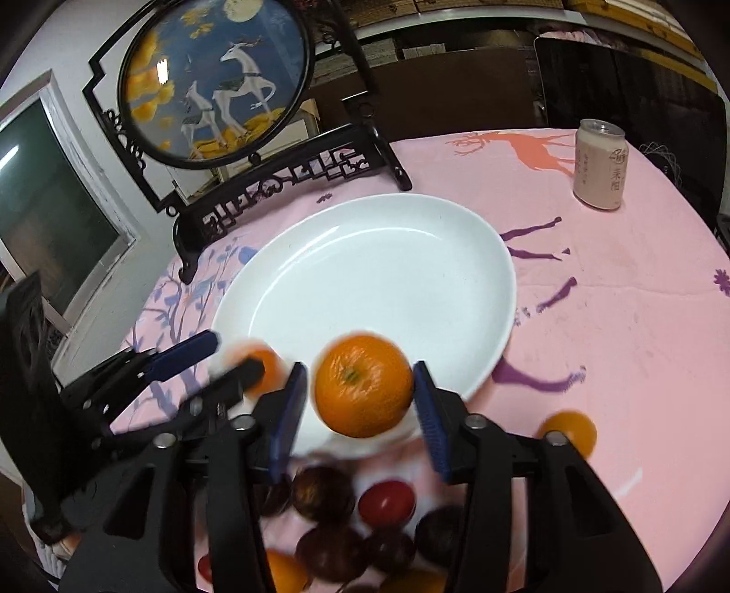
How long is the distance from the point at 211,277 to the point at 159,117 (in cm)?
27.2

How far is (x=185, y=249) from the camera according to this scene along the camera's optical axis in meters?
0.405

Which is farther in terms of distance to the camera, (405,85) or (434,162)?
(405,85)

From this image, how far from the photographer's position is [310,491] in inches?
5.25

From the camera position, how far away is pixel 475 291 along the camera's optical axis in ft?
0.646

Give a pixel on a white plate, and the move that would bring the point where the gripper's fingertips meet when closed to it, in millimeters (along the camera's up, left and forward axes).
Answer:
(365, 273), offset (59, -3, 130)

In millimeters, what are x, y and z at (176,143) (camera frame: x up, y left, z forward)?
(234, 279, 308)

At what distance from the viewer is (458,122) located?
83.9 centimetres

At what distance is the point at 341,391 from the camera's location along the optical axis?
0.331 feet

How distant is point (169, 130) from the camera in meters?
0.291

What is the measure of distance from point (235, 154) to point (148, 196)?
183 millimetres

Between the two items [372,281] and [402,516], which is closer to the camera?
[402,516]

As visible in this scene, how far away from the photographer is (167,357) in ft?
0.484

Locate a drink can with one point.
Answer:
(599,164)

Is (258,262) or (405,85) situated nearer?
(258,262)

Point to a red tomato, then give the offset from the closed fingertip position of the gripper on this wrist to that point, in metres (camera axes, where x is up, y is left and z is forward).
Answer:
(387, 501), offset (-0.069, -0.012, -0.013)

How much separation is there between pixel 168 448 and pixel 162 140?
446mm

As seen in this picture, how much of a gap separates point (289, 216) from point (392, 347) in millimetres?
350

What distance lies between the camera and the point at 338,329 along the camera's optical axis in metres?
0.227

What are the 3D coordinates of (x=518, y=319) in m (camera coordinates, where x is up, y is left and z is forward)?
(-0.016, -0.114, 0.180)
